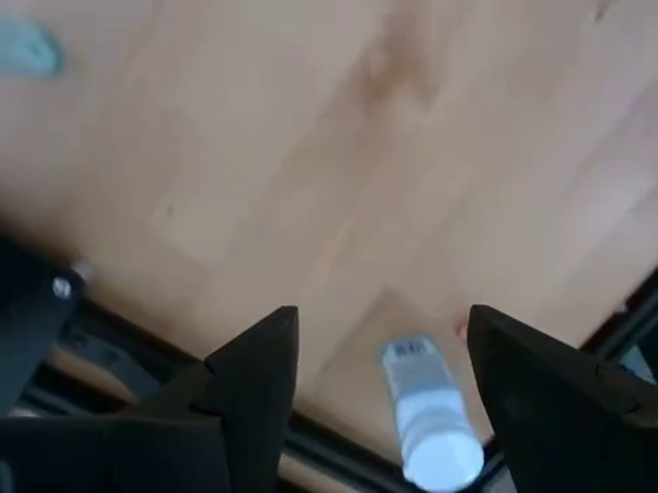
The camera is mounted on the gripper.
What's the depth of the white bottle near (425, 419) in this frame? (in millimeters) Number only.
225
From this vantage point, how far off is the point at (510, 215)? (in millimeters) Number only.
266
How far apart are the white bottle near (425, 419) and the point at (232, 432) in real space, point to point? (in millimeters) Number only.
186
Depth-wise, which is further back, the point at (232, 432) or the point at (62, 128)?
point at (62, 128)
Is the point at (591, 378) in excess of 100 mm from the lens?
No.
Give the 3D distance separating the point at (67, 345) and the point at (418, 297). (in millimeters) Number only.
210
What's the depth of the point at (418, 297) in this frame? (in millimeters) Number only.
281
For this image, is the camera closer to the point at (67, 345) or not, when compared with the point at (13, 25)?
No.
